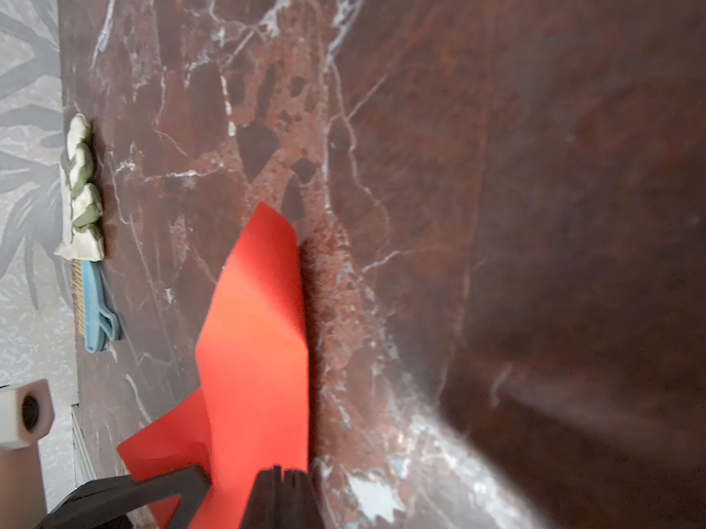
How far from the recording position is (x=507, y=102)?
91mm

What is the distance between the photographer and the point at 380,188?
0.113 m

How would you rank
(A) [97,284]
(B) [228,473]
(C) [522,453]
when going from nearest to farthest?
(C) [522,453] < (B) [228,473] < (A) [97,284]

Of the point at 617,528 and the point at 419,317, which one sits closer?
the point at 617,528

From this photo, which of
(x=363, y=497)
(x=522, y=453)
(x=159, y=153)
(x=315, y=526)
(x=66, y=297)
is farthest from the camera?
(x=66, y=297)

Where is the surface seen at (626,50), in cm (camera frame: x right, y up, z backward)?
(4.7, 3.5, -7.8)

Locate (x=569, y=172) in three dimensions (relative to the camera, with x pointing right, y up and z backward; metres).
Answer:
(0.042, 0.017, -0.084)

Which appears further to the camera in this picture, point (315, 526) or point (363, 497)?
point (363, 497)

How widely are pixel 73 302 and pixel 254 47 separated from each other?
0.547 meters

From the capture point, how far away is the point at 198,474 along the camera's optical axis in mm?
189

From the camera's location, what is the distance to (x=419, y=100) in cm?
10.3

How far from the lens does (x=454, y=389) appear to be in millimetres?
103

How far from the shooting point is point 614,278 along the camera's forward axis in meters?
0.081

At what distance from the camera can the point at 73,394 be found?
568 millimetres

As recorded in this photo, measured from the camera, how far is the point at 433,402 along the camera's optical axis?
0.107 meters

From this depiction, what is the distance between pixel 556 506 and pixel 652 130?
73mm

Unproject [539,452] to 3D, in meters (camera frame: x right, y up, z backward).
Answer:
(0.040, -0.040, -0.091)

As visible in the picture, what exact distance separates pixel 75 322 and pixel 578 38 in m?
0.637

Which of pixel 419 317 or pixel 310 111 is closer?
pixel 419 317

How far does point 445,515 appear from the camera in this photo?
0.107m

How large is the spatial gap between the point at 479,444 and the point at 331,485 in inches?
2.51

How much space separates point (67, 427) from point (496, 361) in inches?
30.38

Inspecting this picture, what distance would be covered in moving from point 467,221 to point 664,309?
3.8 centimetres
